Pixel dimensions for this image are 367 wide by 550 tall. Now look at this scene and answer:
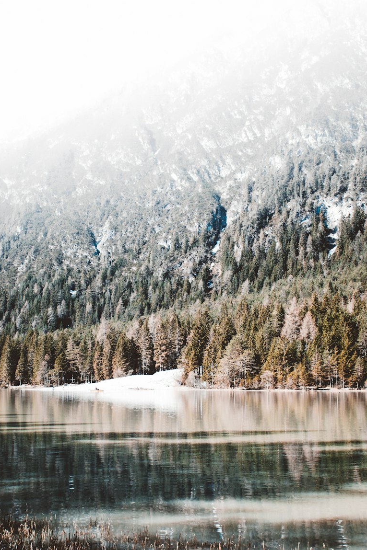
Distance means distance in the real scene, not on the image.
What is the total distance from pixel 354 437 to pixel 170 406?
4030cm

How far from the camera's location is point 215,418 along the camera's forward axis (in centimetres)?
5382

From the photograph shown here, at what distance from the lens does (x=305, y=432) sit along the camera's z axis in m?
40.0

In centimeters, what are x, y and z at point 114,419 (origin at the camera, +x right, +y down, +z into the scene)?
(-768, 1640, 5271)

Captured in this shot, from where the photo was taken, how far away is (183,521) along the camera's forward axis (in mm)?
16506

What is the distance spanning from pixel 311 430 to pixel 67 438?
2042 cm

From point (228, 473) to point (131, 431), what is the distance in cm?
1887

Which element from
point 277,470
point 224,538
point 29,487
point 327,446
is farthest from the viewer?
point 327,446

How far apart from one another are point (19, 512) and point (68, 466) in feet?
30.3

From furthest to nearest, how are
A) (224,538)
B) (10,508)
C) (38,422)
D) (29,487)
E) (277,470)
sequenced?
(38,422) > (277,470) > (29,487) > (10,508) > (224,538)

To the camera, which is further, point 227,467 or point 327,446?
point 327,446

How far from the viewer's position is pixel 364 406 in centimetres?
6387

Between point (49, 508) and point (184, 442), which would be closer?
point (49, 508)

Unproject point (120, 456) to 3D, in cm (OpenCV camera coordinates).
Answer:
(-392, 1142, 2933)

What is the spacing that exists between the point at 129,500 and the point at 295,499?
6.91 meters

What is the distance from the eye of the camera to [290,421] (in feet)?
158

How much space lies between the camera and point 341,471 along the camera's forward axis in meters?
24.8

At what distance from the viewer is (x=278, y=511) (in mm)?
17956

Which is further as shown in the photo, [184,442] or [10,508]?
[184,442]

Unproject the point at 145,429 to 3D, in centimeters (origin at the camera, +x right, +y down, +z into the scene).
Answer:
(-350, 1426, 4294)

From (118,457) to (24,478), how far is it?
23.0ft

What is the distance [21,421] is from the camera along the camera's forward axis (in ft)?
166

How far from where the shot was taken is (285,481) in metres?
22.8
